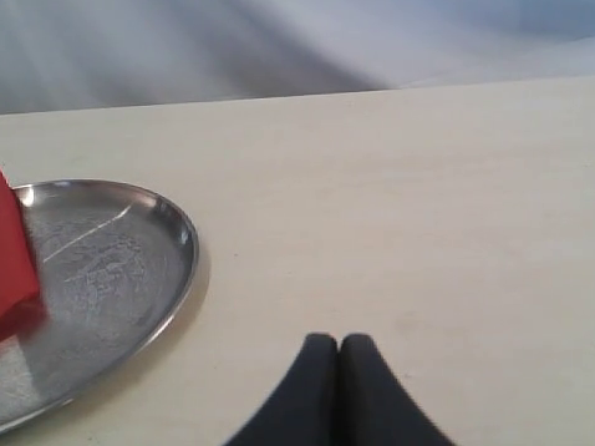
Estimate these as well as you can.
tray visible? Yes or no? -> yes
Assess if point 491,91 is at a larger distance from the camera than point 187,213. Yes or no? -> yes
